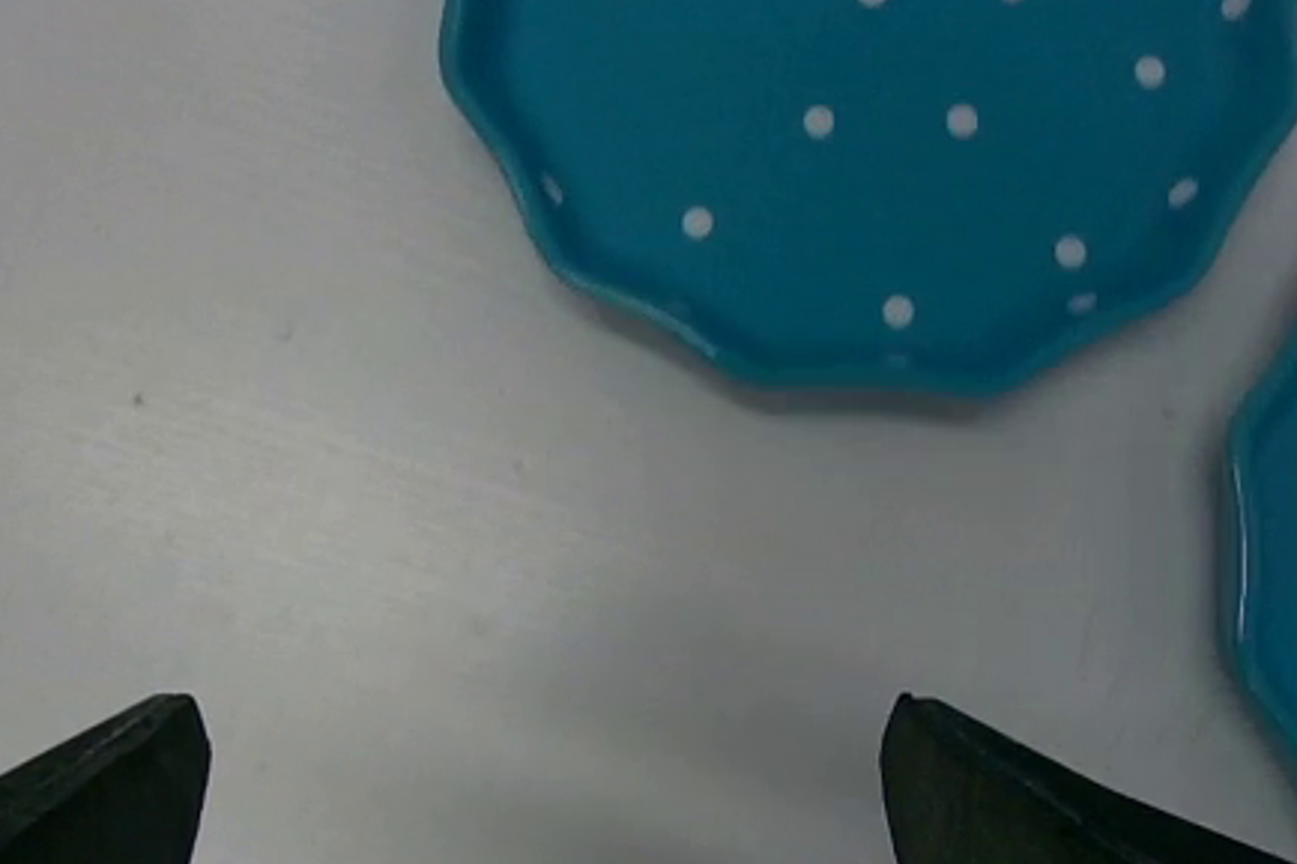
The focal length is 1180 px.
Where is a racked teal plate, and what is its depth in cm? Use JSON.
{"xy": [877, 112], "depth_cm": 27.7}
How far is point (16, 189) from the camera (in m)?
0.286
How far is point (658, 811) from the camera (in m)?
0.272
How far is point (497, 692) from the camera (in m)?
0.274
